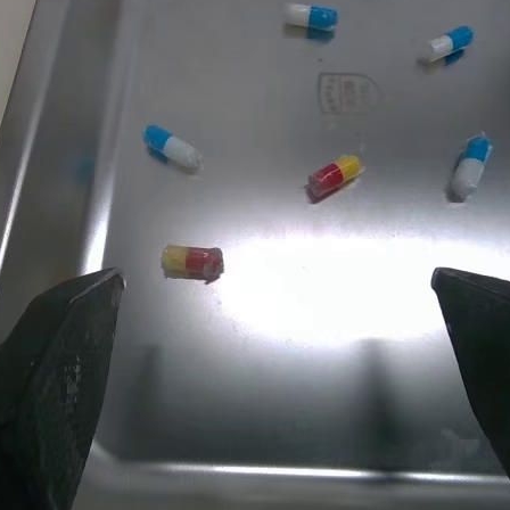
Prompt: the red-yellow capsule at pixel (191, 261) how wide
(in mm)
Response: 10

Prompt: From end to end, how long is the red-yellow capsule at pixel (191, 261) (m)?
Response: 0.020

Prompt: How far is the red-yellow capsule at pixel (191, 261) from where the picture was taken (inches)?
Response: 5.5

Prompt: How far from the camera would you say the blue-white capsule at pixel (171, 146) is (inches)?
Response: 6.1

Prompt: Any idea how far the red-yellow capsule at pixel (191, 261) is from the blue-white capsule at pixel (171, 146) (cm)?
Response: 4.3

